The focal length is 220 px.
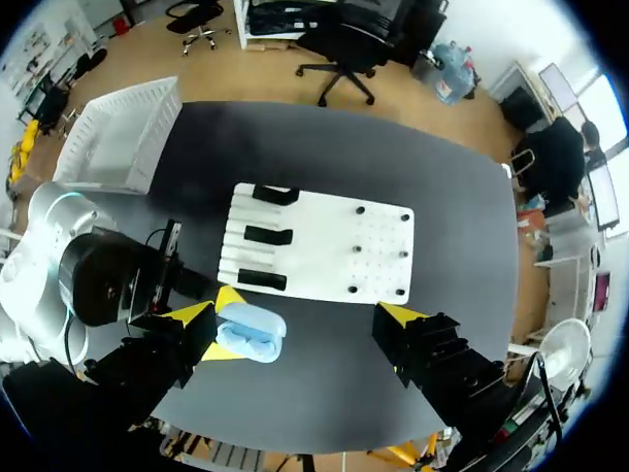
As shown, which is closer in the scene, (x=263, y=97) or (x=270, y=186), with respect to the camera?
(x=270, y=186)

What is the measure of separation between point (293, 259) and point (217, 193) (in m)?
0.165

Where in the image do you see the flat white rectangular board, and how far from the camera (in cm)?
(335, 248), 32.4 cm

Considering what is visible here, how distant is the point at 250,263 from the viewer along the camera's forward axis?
0.307 metres

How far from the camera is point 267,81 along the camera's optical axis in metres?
1.247

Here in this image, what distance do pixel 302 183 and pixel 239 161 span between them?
116 millimetres

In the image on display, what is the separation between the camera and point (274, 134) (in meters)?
0.355

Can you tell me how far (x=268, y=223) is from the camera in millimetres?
320

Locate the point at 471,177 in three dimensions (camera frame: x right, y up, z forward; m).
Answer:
(0.360, 0.128, 0.389)

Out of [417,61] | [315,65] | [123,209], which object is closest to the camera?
[123,209]

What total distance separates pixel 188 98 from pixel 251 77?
1.623 feet

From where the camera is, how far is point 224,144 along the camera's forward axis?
34.3cm

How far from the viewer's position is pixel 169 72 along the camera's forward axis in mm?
1193

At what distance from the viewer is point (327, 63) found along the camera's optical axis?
1337 millimetres

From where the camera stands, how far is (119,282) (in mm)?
115

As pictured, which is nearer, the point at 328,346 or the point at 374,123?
the point at 328,346

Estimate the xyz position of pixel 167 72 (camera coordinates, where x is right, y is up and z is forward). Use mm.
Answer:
(-1288, 1461, 1191)

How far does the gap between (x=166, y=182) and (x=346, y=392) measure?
48.1cm
